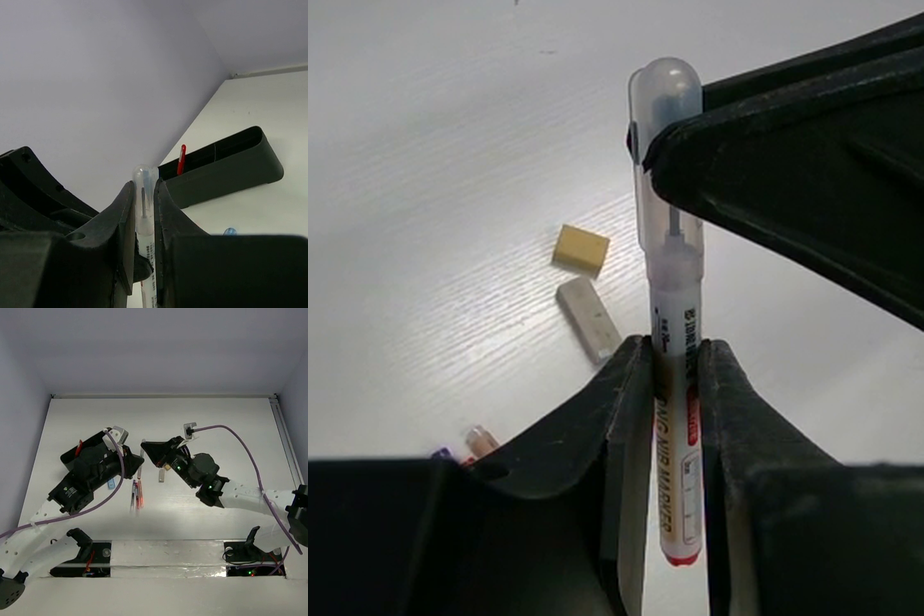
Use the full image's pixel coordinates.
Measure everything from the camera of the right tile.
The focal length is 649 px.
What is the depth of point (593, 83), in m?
0.48
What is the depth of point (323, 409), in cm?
34.4
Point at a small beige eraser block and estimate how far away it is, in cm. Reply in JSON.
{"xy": [581, 251], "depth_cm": 41.4}
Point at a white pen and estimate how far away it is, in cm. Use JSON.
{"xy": [678, 287], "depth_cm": 13.2}
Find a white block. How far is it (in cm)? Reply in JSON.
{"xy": [589, 321], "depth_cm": 39.9}
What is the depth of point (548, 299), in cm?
40.6
